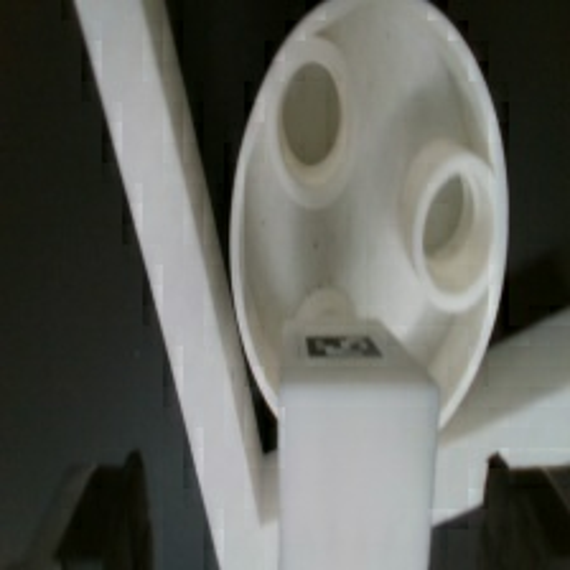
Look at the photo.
the leg at (x=357, y=472) observed depth: 9.0cm
d(the bar at (x=179, y=255), the seat at (x=357, y=204)): 7.2cm
camera depth of the seat at (x=357, y=204): 16.5cm
camera depth of the bar at (x=179, y=255): 14.5cm
pixel (x=517, y=298) camera depth: 18.2cm
lens-to-pixel (x=39, y=26) distance: 15.6cm
